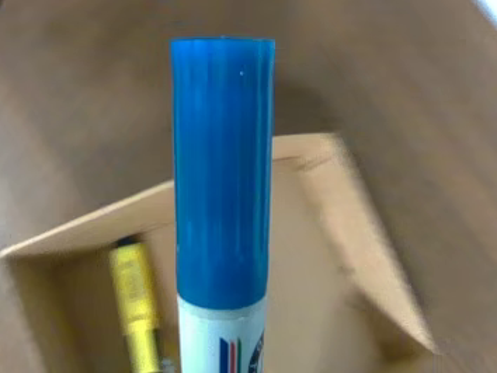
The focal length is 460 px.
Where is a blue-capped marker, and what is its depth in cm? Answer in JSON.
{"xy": [222, 66], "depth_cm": 6.1}
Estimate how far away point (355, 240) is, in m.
0.385
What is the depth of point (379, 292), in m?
0.383
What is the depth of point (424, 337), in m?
0.362
